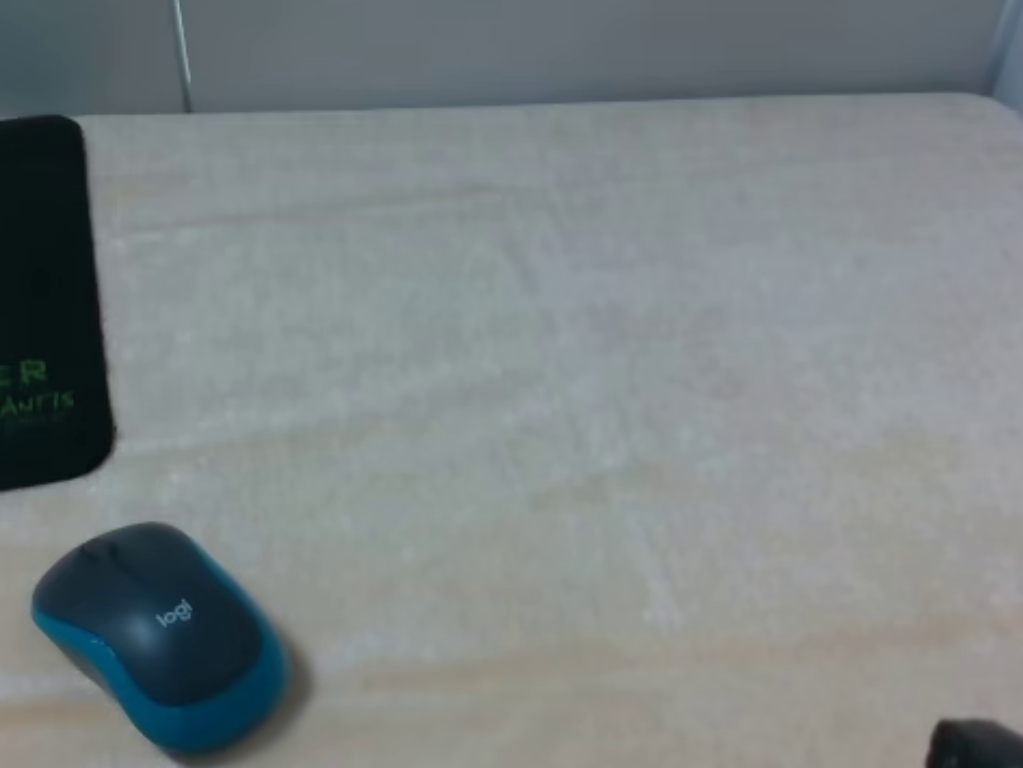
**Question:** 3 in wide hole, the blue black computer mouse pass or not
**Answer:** Yes

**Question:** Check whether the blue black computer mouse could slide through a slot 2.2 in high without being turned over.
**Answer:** Yes

